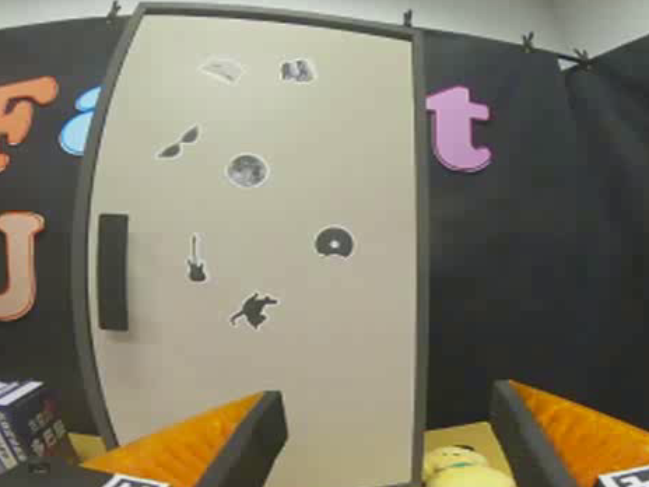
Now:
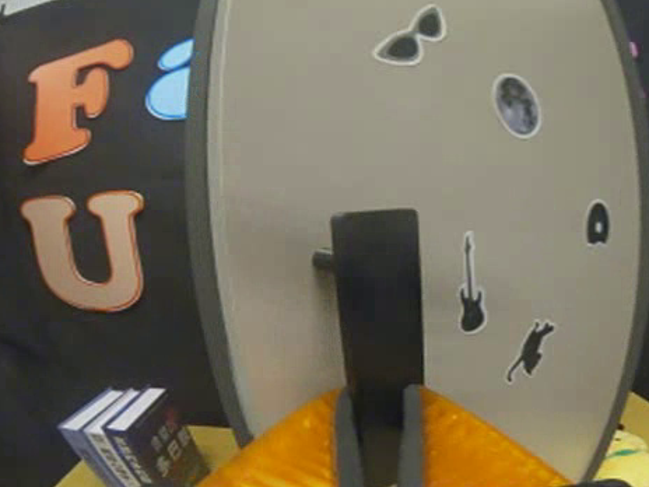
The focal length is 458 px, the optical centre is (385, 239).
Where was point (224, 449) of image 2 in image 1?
[96, 452]
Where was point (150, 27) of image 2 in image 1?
[75, 69]
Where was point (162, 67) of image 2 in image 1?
[78, 108]
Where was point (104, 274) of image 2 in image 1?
[1, 286]
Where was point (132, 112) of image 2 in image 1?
[46, 144]
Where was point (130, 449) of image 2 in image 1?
[10, 426]
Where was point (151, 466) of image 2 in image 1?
[27, 445]
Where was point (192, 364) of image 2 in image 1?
[66, 372]
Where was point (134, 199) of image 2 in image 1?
[37, 221]
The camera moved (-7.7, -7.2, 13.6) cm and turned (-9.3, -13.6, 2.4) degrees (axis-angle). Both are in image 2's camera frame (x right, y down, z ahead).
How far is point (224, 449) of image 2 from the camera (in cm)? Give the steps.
Same point in image 1: (96, 452)
Lens distortion: too large to triangulate
Depth: about 73.9 cm
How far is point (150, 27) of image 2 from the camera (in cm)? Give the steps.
Same point in image 1: (75, 69)
Lens distortion: too large to triangulate
Depth: about 82.6 cm
